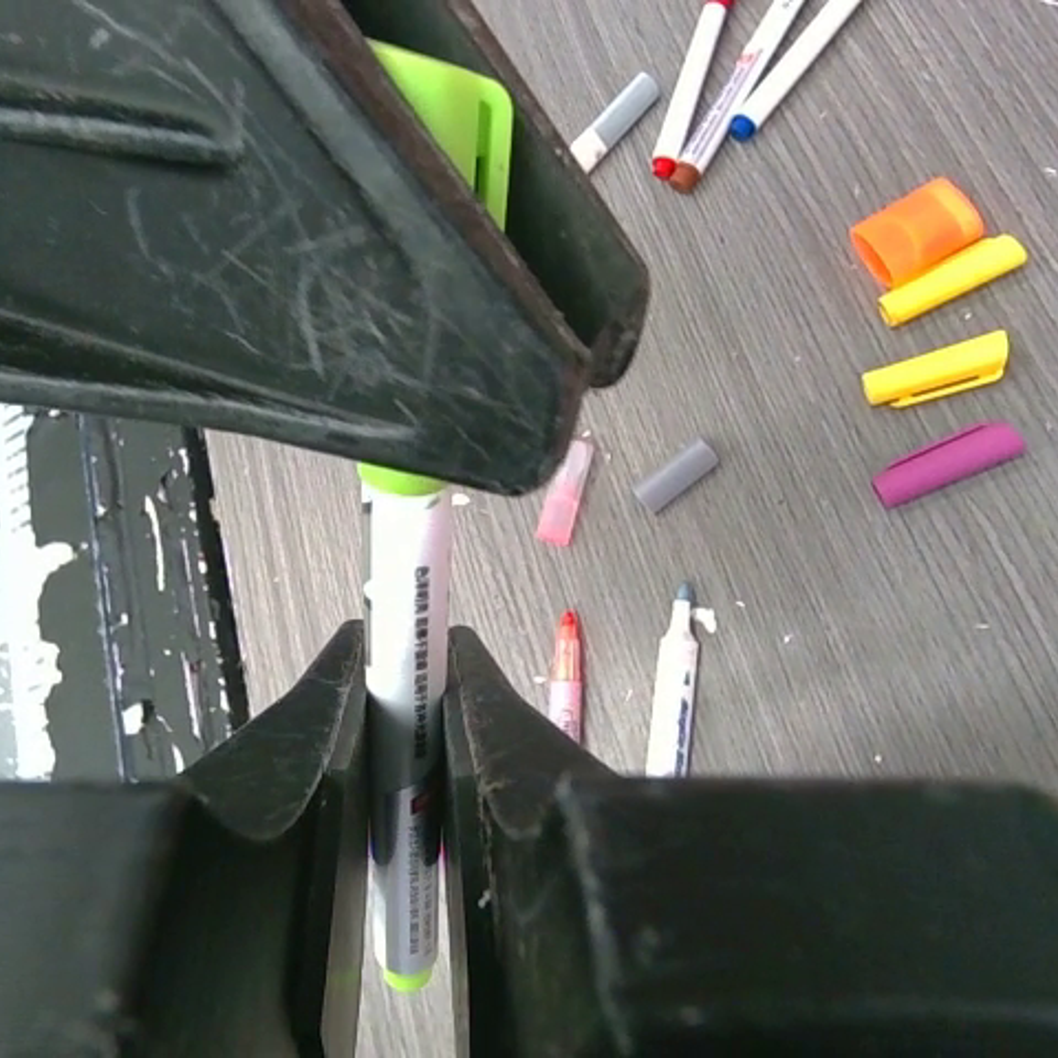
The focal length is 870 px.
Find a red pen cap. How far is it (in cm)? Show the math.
Position in the image: (547, 530)
Edges: (550, 544), (580, 440)
Size in pixels = sqrt((580 - 550)^2 + (544 - 440)^2) = 108 px
True size: about 4.1 cm
Distance from the camera = focal length * true size / size in pixels = 870 * 4.1 / 108 = 33.0 cm
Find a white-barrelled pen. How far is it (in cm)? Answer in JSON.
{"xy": [816, 38], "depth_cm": 31.9}
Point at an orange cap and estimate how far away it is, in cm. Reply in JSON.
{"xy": [933, 221], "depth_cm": 28.1}
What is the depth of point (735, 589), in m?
0.30
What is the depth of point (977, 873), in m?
0.03
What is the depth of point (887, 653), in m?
0.27
